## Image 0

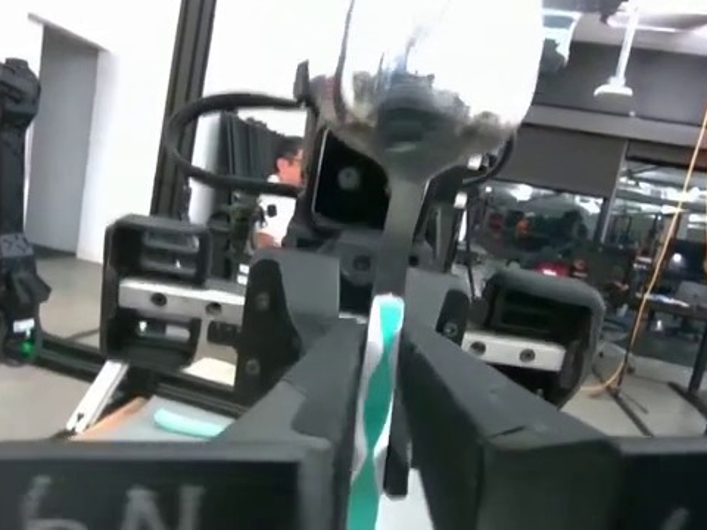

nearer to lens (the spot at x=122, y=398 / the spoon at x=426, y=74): the spoon at x=426, y=74
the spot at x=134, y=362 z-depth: 183 mm
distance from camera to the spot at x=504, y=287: 181 mm
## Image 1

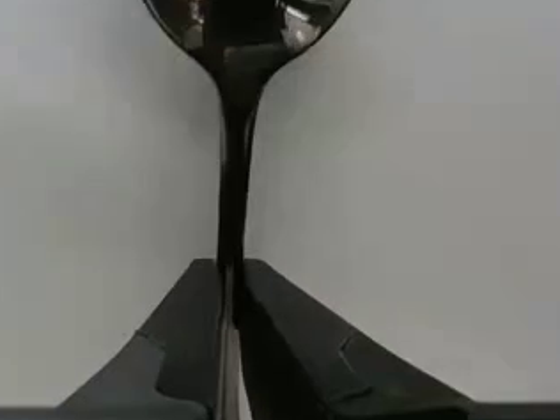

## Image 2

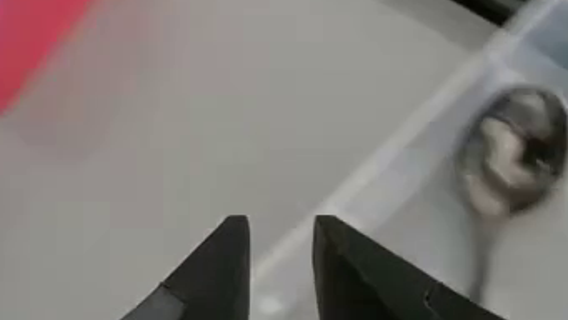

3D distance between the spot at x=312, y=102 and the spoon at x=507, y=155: 92 mm
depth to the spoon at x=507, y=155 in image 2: 237 mm
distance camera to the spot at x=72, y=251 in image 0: 4382 mm
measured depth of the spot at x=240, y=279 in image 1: 98 mm
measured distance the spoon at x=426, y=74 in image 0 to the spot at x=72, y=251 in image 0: 5034 mm
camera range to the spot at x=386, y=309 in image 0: 104 mm
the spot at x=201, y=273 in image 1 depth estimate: 98 mm
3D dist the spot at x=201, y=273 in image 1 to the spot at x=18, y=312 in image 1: 45 mm
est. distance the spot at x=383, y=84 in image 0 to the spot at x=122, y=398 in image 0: 664 mm
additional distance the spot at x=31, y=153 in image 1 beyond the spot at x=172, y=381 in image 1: 42 mm
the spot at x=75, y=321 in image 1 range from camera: 115 mm
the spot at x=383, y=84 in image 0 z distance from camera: 97 mm
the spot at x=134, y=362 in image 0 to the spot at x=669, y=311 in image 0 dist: 4451 mm
